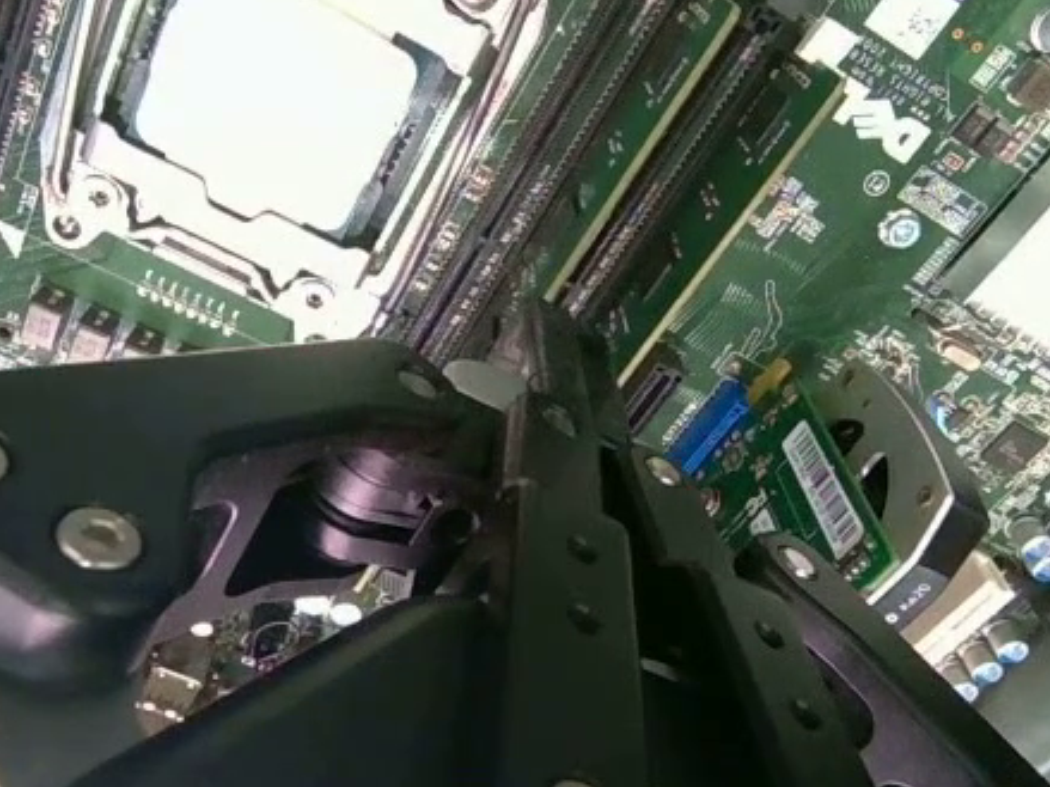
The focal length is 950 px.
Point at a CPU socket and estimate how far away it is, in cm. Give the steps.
Position in the image: (302, 44)
Edges: (76, 31), (481, 134)
Size in the image = √((481 - 76)² + (134 - 31)²) = 418 px
True size ≈ 7.6 cm
Distance from the camera = focal length · true size / size in the image = 950 · 7.6 / 418 = 17.3 cm
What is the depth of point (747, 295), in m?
0.201
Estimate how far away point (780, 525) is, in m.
0.177
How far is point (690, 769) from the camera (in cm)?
8.4
